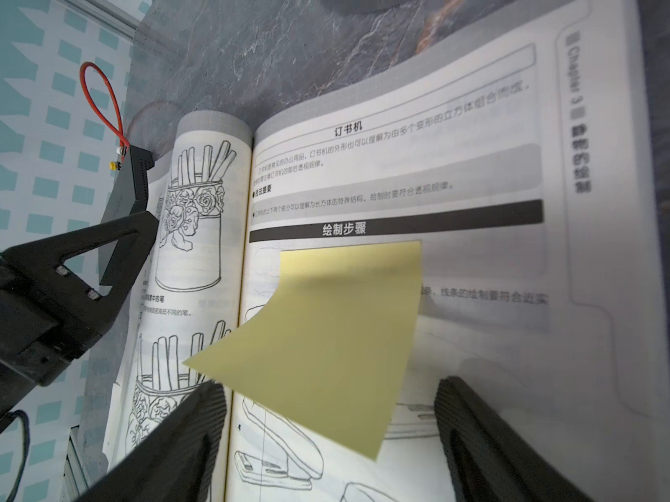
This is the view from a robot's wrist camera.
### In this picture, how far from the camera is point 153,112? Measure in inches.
16 in

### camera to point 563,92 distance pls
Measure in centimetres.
9 cm

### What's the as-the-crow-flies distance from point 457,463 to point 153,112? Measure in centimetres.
50 cm

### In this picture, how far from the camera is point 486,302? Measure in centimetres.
10 cm

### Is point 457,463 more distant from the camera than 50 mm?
yep

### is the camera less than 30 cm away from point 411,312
yep

